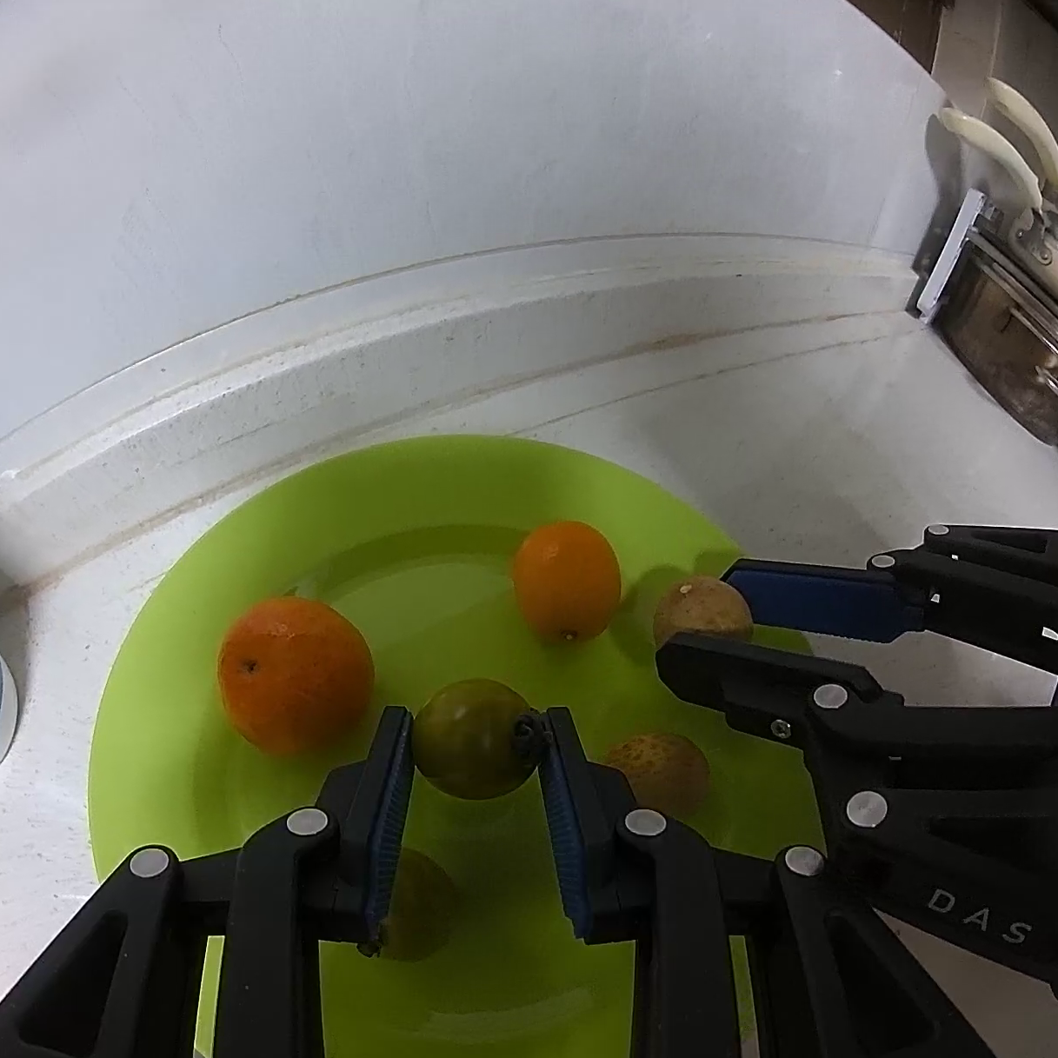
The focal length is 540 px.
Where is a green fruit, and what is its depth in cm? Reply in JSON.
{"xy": [464, 751], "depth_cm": 10.3}
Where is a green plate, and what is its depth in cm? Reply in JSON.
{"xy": [513, 1026], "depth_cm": 10.2}
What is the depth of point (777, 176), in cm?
19.7
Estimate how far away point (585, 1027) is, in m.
0.10
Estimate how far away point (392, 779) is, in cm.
9.2
